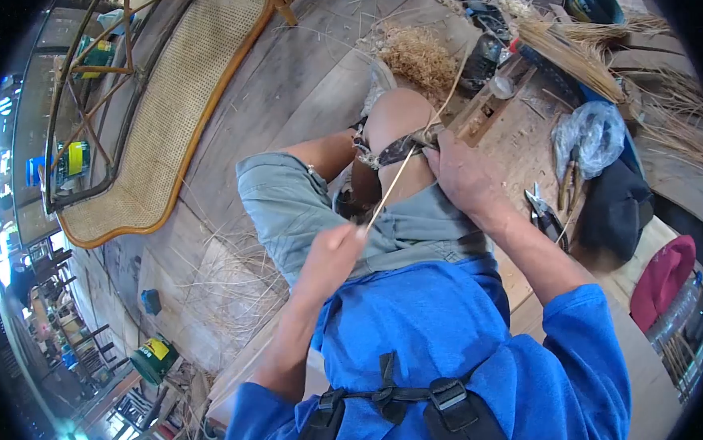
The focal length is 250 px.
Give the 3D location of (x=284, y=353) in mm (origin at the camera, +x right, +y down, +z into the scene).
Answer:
(-94, 184, 296)

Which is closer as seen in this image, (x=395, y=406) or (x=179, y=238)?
(x=395, y=406)

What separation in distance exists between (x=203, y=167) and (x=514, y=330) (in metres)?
1.136

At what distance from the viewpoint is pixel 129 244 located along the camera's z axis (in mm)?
1045

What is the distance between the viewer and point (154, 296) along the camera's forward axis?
988mm

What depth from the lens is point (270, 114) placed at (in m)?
0.727

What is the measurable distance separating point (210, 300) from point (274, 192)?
0.882 metres

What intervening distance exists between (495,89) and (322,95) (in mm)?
513

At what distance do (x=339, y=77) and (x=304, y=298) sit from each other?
2.187ft

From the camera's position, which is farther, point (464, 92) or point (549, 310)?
point (464, 92)

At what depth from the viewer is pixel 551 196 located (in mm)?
405

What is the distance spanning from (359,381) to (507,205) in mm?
272

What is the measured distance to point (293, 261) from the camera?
0.406 m

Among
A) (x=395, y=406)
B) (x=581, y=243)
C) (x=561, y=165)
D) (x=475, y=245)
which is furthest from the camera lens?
(x=581, y=243)

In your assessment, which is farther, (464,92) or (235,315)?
(235,315)

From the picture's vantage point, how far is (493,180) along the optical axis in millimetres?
276

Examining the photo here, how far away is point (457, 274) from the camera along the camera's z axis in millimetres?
292

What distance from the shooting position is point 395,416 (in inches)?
6.46

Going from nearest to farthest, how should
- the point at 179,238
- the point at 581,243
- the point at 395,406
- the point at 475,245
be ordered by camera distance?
the point at 395,406
the point at 475,245
the point at 581,243
the point at 179,238

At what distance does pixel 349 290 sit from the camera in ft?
1.062

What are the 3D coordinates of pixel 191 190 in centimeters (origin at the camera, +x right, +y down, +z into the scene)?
(-64.9, -12.6, 84.0)

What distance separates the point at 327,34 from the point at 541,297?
869mm

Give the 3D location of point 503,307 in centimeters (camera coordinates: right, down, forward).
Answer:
(24.2, 13.6, 31.8)
